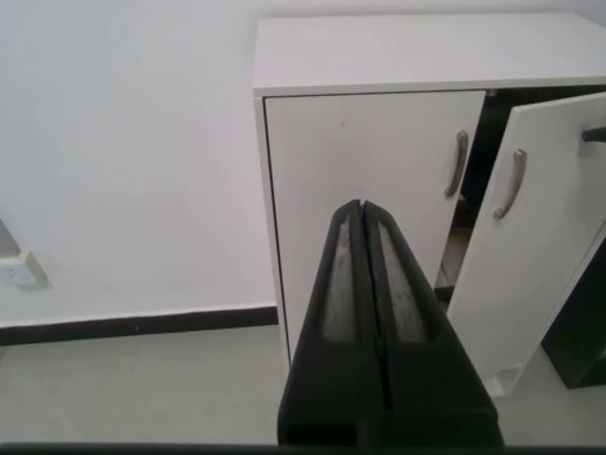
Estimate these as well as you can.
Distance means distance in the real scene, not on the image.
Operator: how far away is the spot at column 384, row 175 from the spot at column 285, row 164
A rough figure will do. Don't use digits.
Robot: Eleven centimetres.
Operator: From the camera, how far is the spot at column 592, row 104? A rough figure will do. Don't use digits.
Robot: Forty-three centimetres.
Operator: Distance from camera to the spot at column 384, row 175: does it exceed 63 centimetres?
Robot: No.
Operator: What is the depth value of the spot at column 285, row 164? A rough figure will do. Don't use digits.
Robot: Forty-five centimetres.
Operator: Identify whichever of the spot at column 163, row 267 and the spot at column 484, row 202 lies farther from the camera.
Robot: The spot at column 163, row 267.
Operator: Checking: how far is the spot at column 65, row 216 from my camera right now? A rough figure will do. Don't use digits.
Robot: Eighty centimetres.
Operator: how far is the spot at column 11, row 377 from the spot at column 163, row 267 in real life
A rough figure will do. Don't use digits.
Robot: Forty-four centimetres.
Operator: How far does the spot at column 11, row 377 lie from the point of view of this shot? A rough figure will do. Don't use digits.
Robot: Ninety-seven centimetres.
